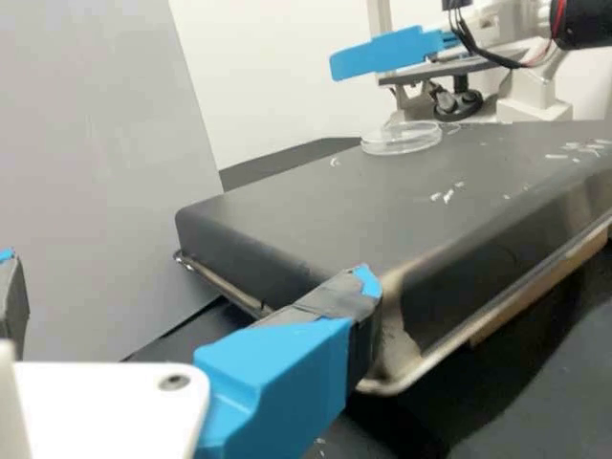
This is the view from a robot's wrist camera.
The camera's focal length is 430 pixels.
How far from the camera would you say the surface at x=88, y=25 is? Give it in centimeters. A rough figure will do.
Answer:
Roughly 35 centimeters
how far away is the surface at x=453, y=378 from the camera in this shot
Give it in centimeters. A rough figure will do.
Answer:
Roughly 28 centimeters
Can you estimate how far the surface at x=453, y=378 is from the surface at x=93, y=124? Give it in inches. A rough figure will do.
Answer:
Roughly 13 inches
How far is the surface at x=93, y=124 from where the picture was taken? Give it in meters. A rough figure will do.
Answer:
Roughly 0.36 meters
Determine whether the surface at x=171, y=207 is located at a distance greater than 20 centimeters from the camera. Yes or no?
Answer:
Yes
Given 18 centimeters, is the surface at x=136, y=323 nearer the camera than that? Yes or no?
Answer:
No
